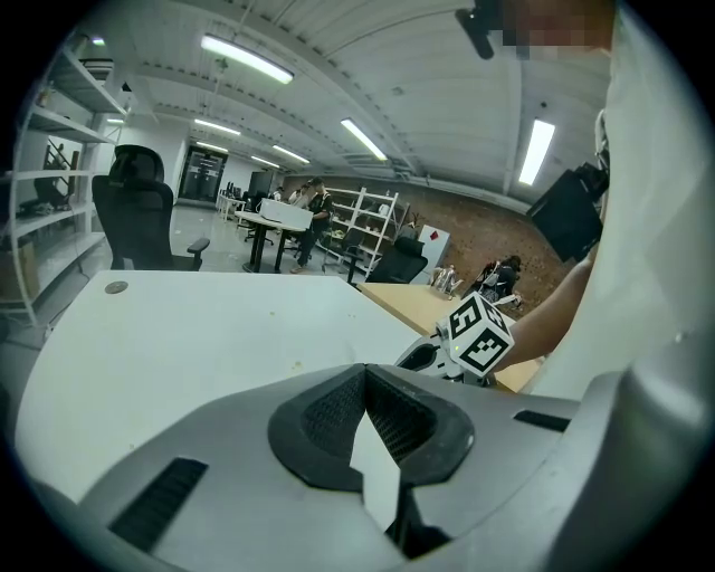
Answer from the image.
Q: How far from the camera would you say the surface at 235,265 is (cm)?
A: 214.2 centimeters
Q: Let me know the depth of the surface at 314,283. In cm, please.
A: 57.7 centimeters
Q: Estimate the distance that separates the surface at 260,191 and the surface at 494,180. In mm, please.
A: 5050 millimeters
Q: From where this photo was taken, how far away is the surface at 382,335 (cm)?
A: 41.8 centimeters
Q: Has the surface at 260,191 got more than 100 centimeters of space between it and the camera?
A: yes
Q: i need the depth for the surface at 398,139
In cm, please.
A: 247.3 centimeters
